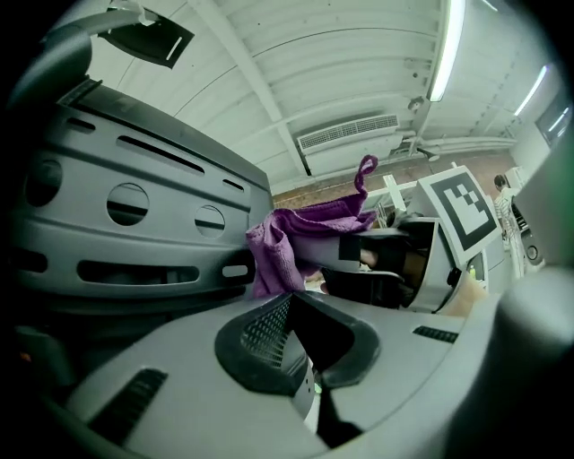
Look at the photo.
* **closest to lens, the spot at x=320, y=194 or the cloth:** The cloth
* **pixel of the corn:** Not in the image
